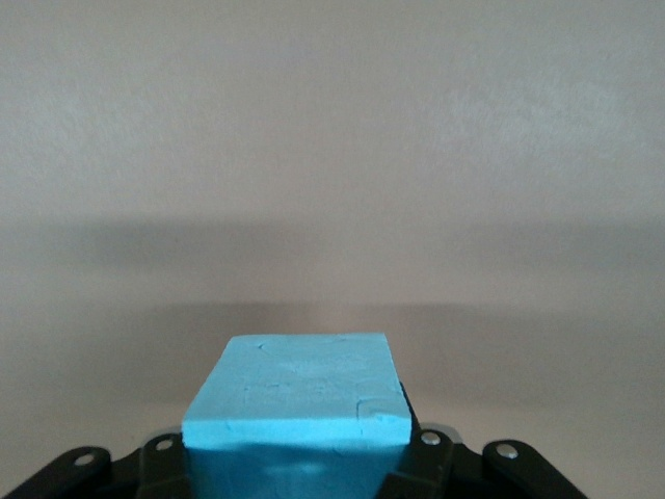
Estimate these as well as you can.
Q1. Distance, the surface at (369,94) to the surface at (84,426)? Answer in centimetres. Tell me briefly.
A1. Straight line: 29.8 cm.

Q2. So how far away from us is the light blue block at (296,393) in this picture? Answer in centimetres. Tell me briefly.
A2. 11.8 cm or so.

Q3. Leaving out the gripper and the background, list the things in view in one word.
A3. Block

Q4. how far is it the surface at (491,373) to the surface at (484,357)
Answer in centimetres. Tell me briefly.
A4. 1.3 cm

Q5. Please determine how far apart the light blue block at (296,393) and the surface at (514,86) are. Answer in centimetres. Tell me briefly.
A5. About 21.6 cm.

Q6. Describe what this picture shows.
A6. A light blue block sits between the black fingers of a gripper, in front of a plain greyish-beige surface.

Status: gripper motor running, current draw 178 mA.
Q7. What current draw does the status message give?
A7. 178 mA

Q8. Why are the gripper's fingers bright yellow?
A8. They aren't yellow; they're black.

